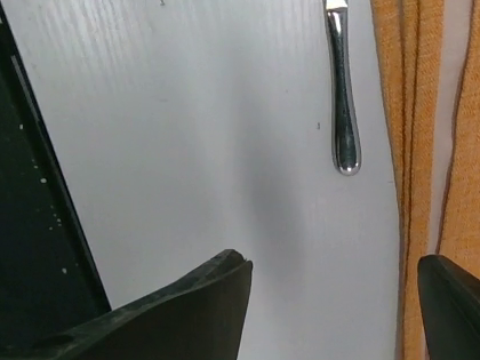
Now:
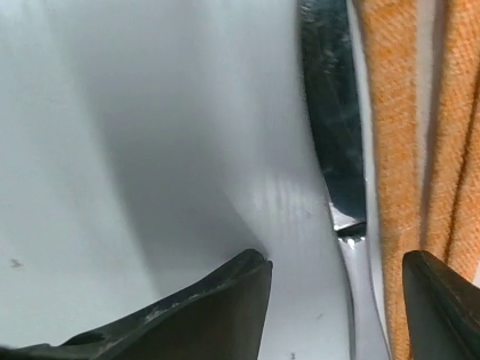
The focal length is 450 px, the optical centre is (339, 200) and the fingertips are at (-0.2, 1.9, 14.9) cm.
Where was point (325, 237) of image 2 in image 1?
[320, 13]
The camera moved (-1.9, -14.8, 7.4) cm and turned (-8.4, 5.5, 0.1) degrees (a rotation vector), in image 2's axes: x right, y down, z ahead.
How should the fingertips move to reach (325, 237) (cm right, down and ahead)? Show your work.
Same point in image 1: (320, 13)
Lens distortion: small
With the camera's turn undone = (320, 13) rotated by (8.4, -5.5, -0.1) degrees = (273, -72)
Disparity in y = -72 - 237 = -309 px
Pixels from centre = -72 - 200 = -272 px
Depth = (focal length × move down - pixels from centre × move ahead) / disparity = (450 × (-14.8) - (-272) × 7.4) / (-309) = (-6660 - (-2012.8)) / (-309) = -4647.2 / (-309) = 15.0 cm
Right of the camera = (x - centre x) × depth / focal length = (325 - 339) × 15.0 / 450 = -0.5 cm
Down from the camera = (y - centre y) × depth / focal length = (237 - 200) × 15.0 / 450 = 1.2 cm
Offset = (right, down, depth) - fingertips = (-0.5, 1.2, 15.0) - (-0.2, 1.9, 14.9) = (-0.3, -0.7, 0.1) cm
Would closing now pinch that exact spot? maybe
